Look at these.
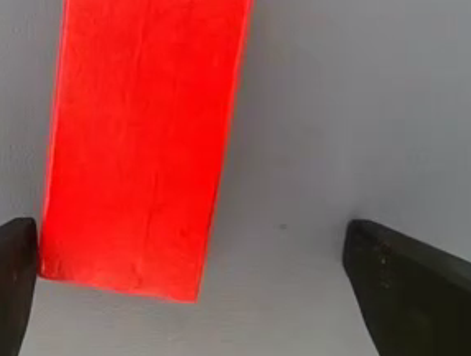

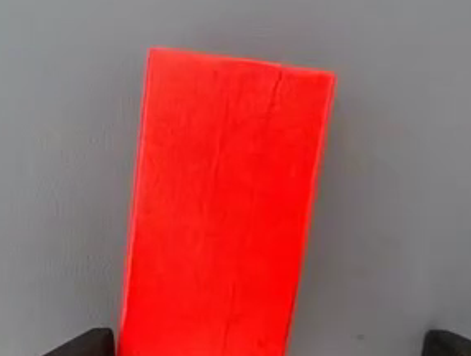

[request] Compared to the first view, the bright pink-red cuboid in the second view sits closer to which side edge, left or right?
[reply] right
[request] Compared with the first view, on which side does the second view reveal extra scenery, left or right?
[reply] left
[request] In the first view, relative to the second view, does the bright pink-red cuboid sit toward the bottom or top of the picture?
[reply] top
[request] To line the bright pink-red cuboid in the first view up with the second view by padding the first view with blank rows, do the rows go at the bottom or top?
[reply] top
